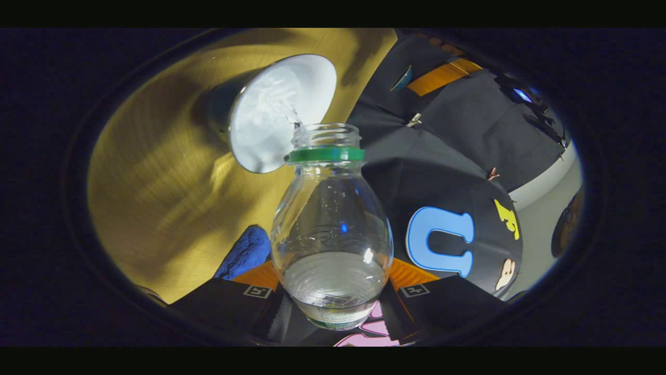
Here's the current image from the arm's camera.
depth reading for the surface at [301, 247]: 0.073 m
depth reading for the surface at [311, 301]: 0.072 m
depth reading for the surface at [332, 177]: 0.075 m
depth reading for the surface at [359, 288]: 0.072 m
